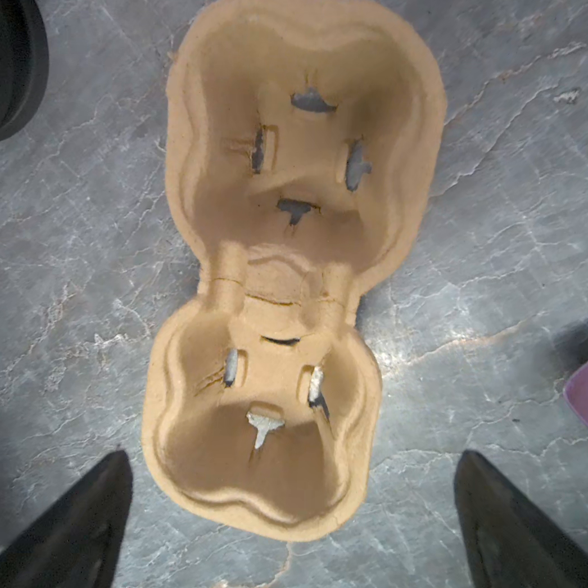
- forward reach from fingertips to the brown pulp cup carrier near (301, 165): 5 inches.
